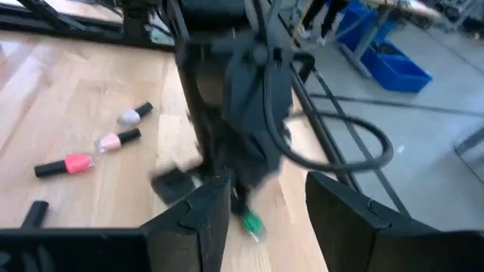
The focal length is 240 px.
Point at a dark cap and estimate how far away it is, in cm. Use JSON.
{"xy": [130, 135], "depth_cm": 36.6}
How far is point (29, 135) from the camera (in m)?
0.338
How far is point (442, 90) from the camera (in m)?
3.092
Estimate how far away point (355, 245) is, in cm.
6.6
